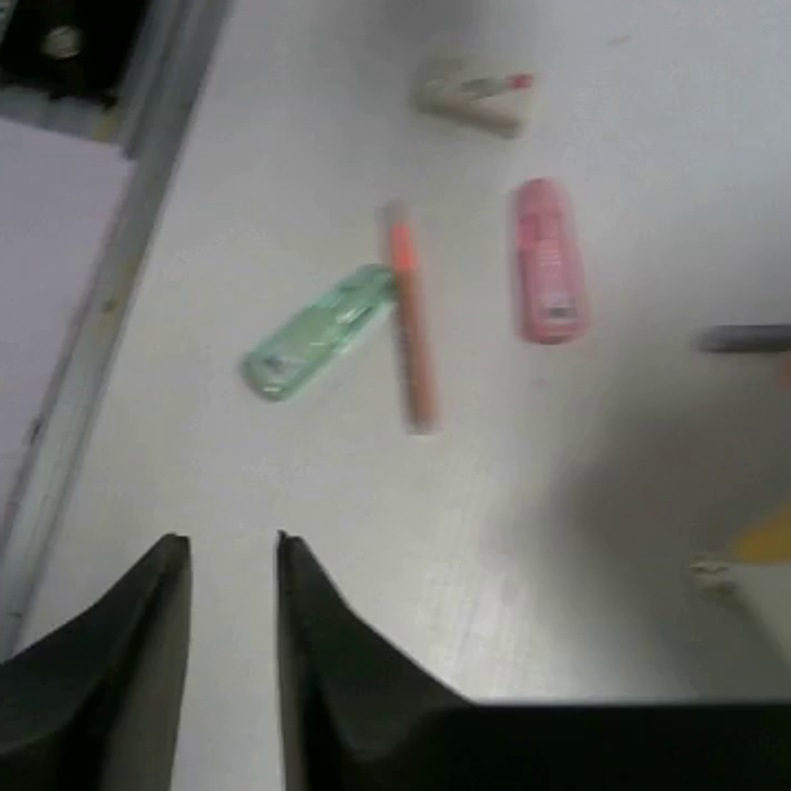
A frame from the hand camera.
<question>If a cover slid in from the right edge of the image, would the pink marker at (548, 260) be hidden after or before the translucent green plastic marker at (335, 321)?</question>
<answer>before</answer>
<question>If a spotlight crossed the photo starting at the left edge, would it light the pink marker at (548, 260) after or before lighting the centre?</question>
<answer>after</answer>
